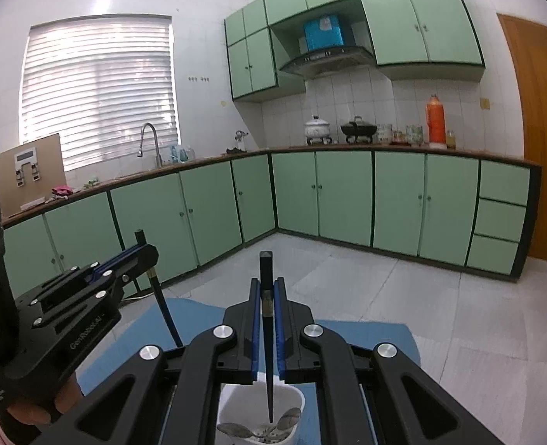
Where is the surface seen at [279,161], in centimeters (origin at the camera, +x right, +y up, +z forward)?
(5.0, 50.9, 194.5)

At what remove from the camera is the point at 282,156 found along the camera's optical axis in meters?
1.909

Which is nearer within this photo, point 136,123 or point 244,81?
point 136,123

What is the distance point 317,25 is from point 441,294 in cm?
215.8

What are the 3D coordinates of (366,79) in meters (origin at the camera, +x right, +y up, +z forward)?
(0.801, 1.222, 1.667)

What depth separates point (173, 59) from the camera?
64.86 inches

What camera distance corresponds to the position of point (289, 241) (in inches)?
79.64

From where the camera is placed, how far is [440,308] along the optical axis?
3.148ft

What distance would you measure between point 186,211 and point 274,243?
81.0cm

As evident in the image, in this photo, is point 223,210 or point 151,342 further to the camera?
point 223,210

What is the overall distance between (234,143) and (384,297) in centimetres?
194.5

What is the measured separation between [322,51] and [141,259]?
1853 millimetres

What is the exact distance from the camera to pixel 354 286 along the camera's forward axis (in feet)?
4.268

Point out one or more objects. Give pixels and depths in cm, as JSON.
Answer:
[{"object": "blue mat", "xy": [375, 338], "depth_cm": 35.7}]

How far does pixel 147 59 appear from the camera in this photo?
147.4 cm

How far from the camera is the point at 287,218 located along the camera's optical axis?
209.9cm

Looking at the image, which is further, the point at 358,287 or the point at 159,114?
the point at 159,114

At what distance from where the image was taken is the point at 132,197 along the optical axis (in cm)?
120.7
